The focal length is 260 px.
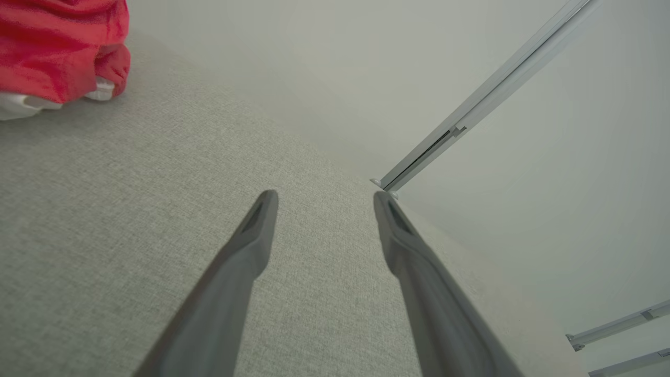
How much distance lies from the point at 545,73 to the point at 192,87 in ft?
2.363

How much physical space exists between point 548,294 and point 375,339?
3.494 feet

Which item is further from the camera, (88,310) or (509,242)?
(509,242)

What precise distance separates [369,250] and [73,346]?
24.4 cm

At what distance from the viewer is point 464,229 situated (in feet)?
2.738

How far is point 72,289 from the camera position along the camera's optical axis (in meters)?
0.128

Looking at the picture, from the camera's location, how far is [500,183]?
0.730 m

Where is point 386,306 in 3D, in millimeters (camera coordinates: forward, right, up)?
(248, 50, -121)

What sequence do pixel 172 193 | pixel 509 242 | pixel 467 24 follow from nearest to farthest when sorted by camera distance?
pixel 172 193 → pixel 467 24 → pixel 509 242

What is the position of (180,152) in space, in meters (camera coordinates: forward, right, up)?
(0.230, -0.139, 0.026)

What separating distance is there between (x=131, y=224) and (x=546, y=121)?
82.5 cm

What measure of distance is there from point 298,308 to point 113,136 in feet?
0.662

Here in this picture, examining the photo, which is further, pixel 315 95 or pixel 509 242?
pixel 509 242

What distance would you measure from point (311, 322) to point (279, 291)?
0.034 m

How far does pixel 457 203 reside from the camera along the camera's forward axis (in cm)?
78.9

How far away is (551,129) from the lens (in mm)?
628

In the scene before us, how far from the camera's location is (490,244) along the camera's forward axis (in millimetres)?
847

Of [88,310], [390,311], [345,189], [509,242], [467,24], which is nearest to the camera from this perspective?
[88,310]

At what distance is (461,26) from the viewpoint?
0.544m

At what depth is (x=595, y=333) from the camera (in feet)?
3.066

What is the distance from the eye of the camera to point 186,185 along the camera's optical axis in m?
0.210

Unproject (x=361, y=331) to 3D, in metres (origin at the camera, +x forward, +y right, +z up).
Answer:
(0.214, 0.023, -0.127)
